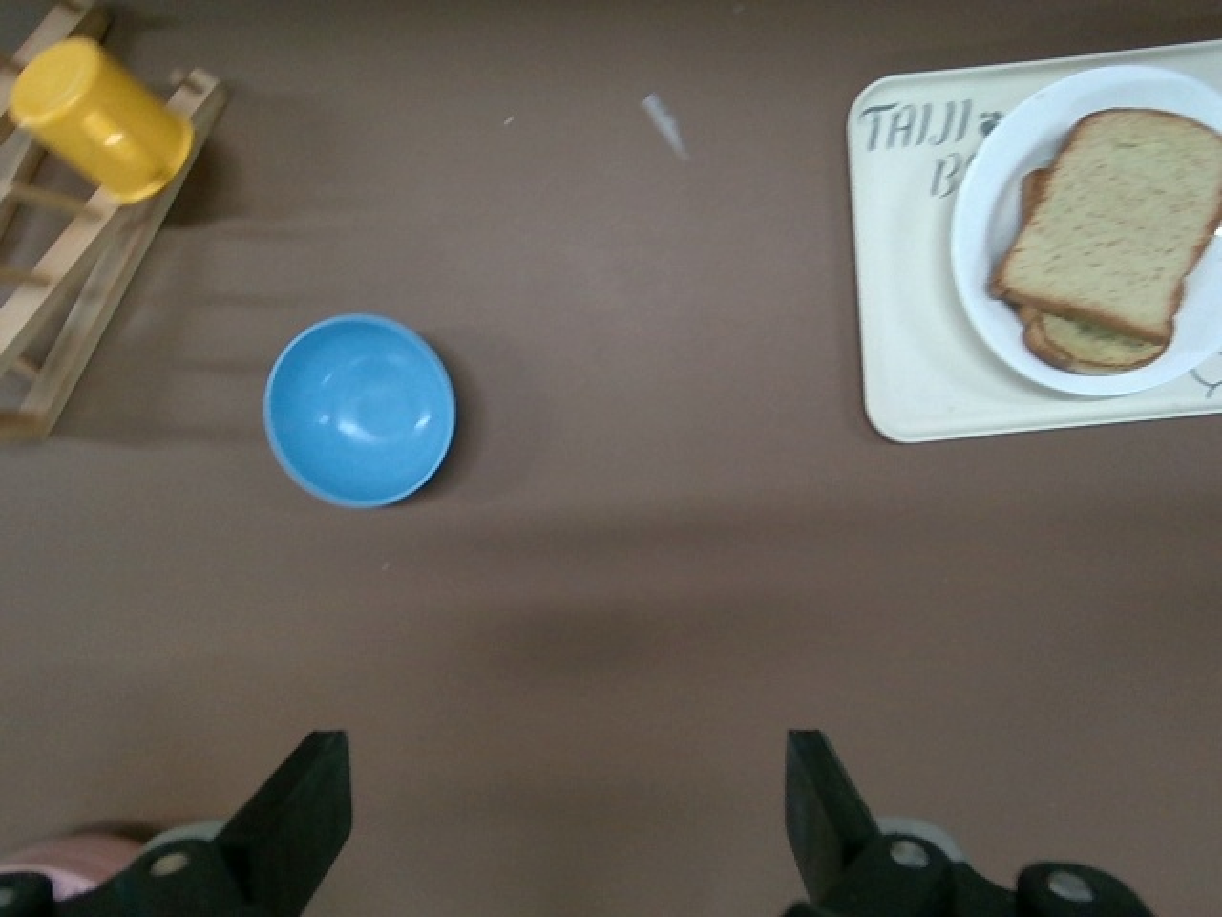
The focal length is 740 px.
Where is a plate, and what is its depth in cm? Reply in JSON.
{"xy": [1028, 134], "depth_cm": 52.9}
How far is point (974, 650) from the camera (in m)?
0.578
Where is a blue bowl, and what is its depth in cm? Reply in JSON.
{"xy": [358, 400], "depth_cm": 56.5}
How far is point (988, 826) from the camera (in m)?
0.588
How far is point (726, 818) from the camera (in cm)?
59.9
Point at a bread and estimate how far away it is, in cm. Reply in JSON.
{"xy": [1127, 211], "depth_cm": 49.2}
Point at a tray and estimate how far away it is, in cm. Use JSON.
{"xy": [936, 383], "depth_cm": 56.0}
